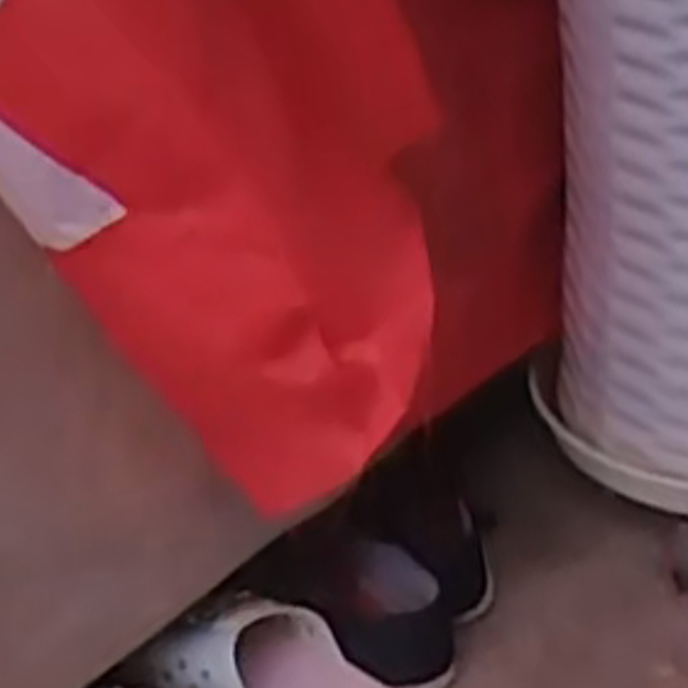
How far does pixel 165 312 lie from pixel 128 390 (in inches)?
5.97

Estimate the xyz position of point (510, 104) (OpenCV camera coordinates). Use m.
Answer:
(0.111, -0.160, 0.953)

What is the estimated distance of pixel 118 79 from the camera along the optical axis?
2.063 ft

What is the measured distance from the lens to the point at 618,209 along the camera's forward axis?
3.248 feet

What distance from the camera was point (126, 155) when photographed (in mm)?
638

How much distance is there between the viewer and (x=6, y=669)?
80.5cm

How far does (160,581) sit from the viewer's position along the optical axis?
0.909 metres

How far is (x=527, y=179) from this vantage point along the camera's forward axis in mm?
1031

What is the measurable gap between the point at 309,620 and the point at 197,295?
0.412 meters

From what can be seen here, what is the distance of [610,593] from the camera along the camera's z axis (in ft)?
3.543

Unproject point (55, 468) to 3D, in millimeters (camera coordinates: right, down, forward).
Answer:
(-155, 67, 791)

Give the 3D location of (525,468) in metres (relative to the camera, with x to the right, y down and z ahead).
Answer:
(0.152, 0.104, 1.195)

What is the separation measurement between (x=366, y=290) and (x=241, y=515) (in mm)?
327

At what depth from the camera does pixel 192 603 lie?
964mm

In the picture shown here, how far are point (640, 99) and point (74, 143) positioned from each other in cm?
42.4

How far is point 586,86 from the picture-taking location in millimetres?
980

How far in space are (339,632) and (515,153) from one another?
35.9cm
